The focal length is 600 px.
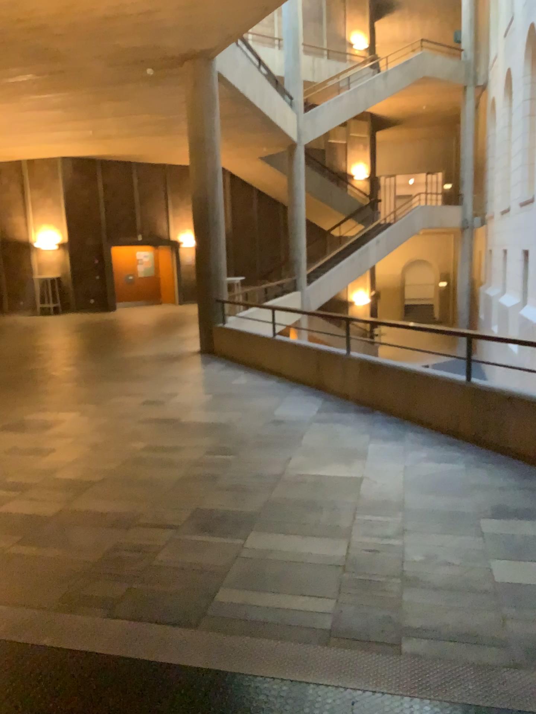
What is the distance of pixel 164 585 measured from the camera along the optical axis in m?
3.02

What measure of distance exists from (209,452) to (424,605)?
2.52 m

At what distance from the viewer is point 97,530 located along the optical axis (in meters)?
3.66

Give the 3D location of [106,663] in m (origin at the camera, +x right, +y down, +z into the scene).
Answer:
(-0.66, 1.29, 2.44)

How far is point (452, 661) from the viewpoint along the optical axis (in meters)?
2.41

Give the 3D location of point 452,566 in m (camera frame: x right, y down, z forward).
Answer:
(0.97, 1.14, 3.13)

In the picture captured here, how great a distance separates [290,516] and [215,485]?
0.76m

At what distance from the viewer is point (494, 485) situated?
4.17 m

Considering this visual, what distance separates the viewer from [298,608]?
281cm

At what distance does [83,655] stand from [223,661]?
1.93 ft

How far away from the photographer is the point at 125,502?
4.05 meters

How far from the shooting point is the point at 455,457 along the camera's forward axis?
4715 millimetres

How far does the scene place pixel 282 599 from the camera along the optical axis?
2885mm

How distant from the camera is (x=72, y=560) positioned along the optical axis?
10.8 feet

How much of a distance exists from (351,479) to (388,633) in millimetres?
1766

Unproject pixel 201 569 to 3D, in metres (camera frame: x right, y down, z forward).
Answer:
(-0.35, 1.17, 3.18)
